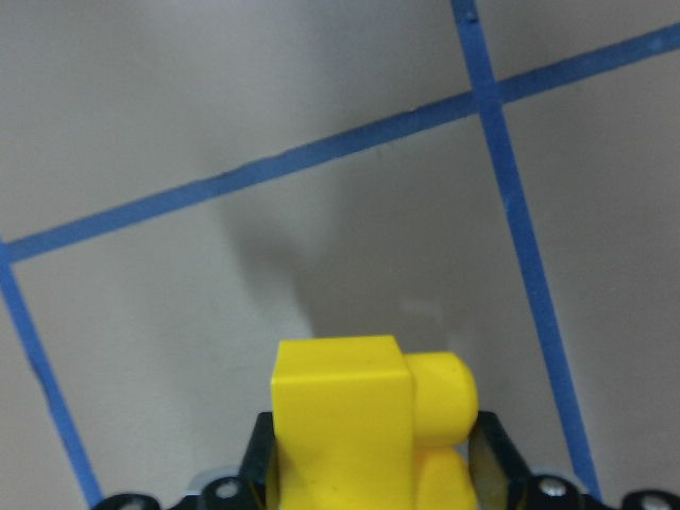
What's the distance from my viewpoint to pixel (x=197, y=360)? Somewhere near 237 mm.
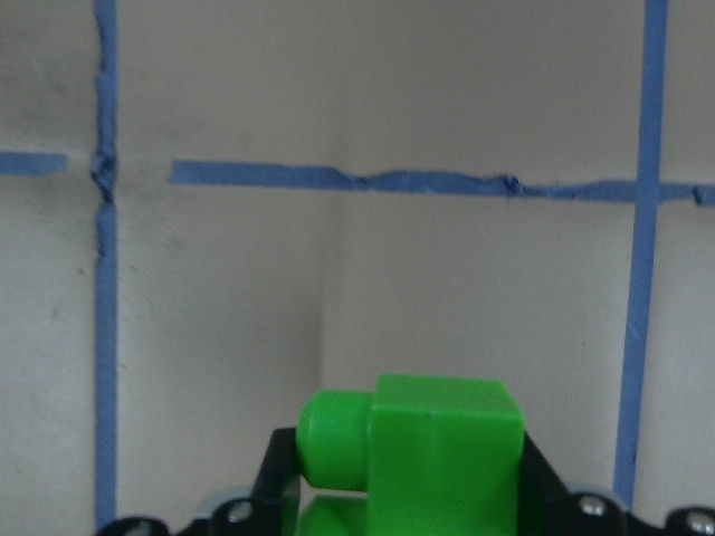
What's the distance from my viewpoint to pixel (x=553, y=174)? Somewhere near 233 mm.
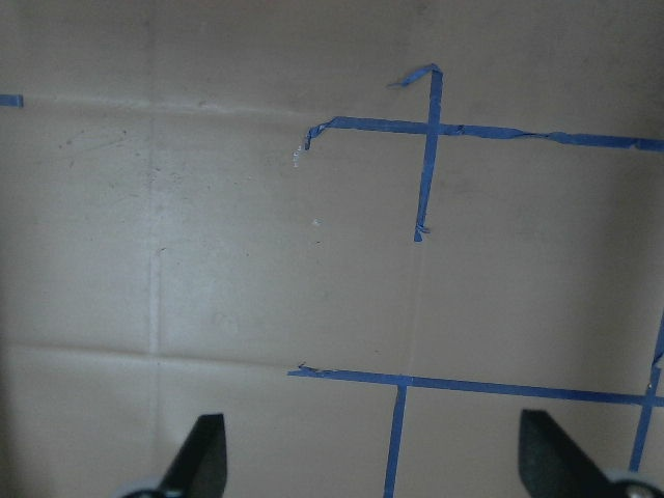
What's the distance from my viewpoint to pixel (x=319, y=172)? Somewhere near 441 mm.
